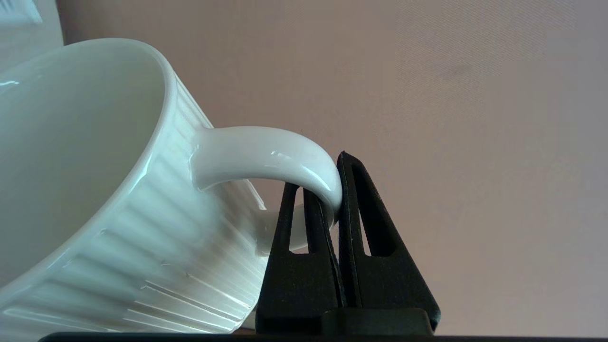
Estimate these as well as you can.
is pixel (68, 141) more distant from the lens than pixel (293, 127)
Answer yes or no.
No.
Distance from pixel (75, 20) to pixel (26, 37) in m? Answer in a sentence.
Measured in 3D, the distance from pixel (26, 37) to pixel (75, 20) is 0.066 meters.
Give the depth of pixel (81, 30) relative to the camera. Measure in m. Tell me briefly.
By my estimate, pixel (81, 30) is 0.286 meters from the camera.
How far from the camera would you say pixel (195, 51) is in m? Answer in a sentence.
Seen from the camera, pixel (195, 51) lies at a depth of 0.283 meters.
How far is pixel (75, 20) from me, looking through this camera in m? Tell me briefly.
Measured from the camera, pixel (75, 20) is 0.278 meters away.
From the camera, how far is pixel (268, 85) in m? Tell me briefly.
Pixel (268, 85) sits 0.287 meters from the camera.
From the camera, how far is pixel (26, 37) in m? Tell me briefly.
The z-distance from the camera to pixel (26, 37) is 0.226 meters.
